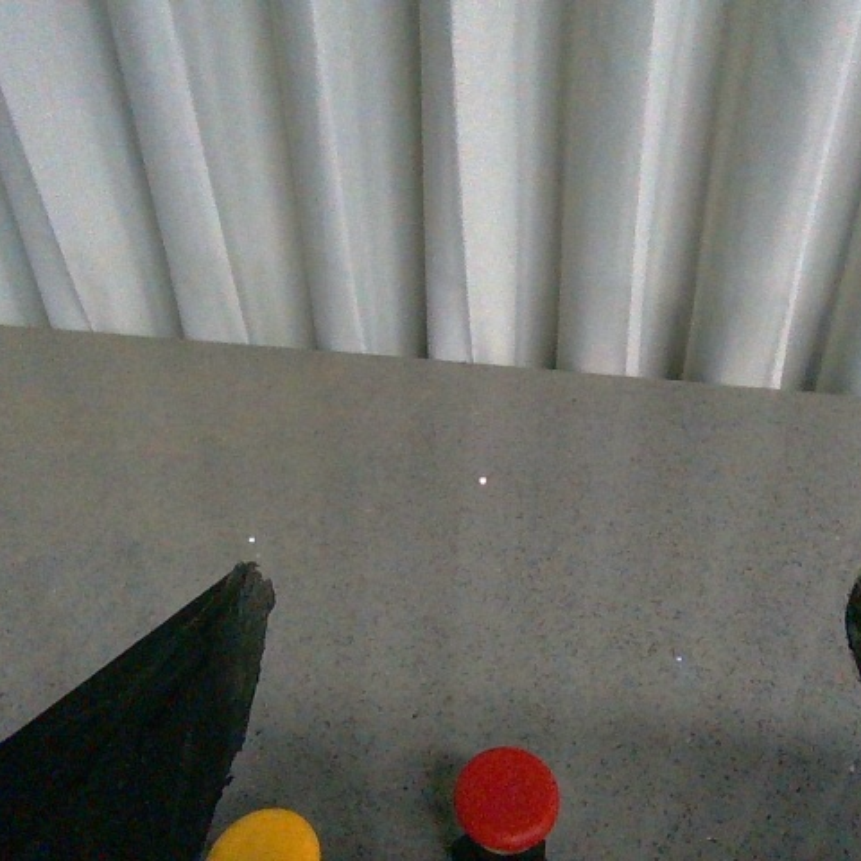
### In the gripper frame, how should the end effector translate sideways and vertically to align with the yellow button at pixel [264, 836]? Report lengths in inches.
left: 3in and down: 7in

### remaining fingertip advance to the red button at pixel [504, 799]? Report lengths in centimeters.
approximately 8cm

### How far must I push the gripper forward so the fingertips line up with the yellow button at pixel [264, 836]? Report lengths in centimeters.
approximately 6cm

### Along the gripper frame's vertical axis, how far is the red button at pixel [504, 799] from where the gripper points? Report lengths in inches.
down: 6in

